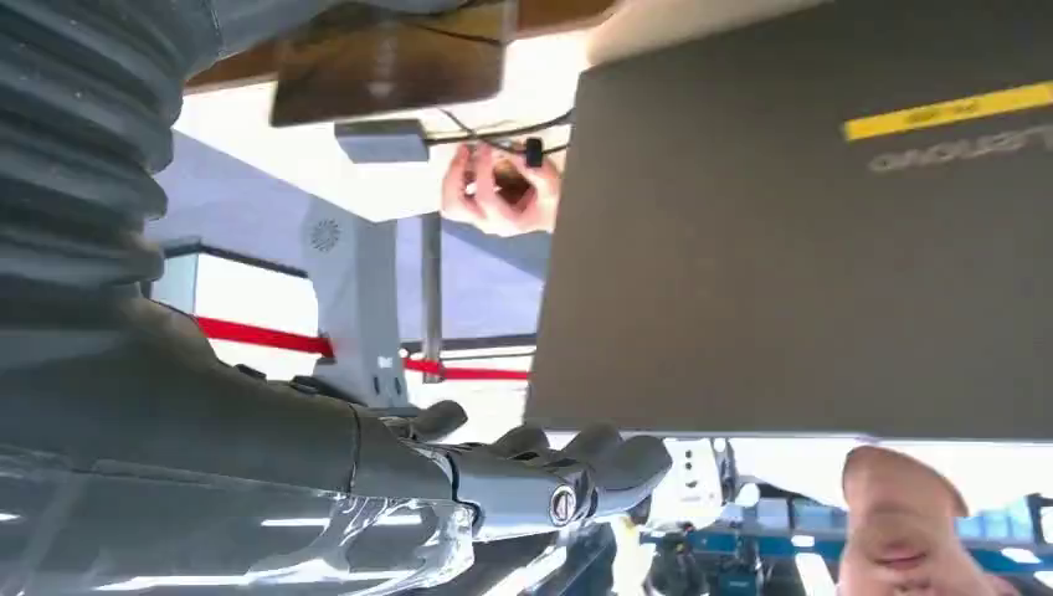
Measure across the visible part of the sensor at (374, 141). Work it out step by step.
True size ~ 6.7 cm
Endpoints: (338, 142), (424, 140)
Size in pixels = sqrt((424 - 338)**2 + (142 - 140)**2) = 86 px
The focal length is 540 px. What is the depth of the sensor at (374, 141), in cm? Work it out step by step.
Distance = focal length * true size / size in pixels = 540 * 6.7 / 86 = 42.1 cm
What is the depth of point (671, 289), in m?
0.243
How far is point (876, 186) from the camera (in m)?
0.228
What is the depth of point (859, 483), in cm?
67.7
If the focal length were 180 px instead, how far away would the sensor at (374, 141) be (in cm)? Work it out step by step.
Distance = focal length * true size / size in pixels = 180 * 6.7 / 86 = 14.0 cm
